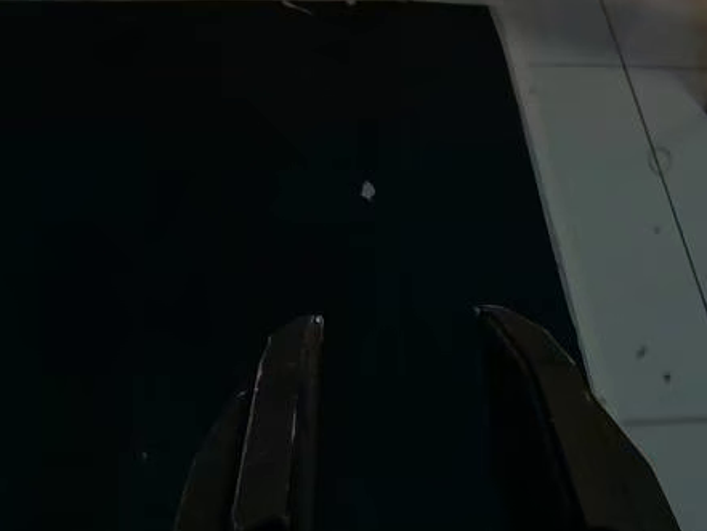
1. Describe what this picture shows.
Two dark gripper fingers reach over a black surface with a small pale scrap on it, next to a pale tiled area on the right.
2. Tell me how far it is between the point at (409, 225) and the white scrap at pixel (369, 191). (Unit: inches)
2.7 inches
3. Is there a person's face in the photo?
No, there is no face in view.
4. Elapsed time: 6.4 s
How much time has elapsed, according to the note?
6.4 seconds
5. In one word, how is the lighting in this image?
Dim
